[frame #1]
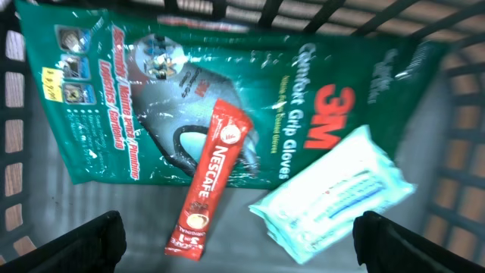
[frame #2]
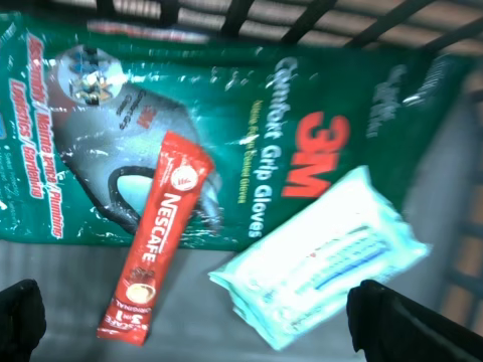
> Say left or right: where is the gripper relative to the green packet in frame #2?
Right
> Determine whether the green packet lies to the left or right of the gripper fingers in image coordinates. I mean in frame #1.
Left
